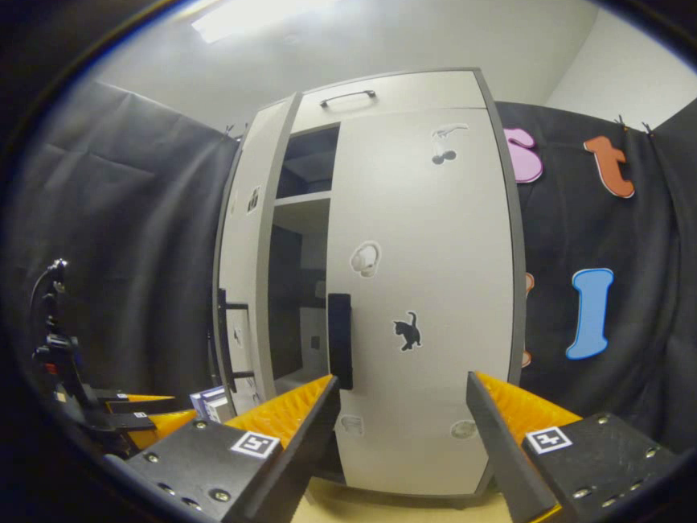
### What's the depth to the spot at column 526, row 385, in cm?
52.5 centimeters.

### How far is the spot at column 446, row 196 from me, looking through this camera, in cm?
31.8 centimeters.

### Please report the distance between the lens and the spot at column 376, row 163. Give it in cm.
37.0 centimeters.

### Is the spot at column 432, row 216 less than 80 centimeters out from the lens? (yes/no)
Yes.

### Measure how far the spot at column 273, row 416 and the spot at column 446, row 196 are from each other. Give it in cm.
33.2 centimeters.

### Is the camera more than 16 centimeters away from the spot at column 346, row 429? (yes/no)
Yes.

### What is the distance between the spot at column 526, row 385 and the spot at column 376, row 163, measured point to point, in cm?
75.8 centimeters.

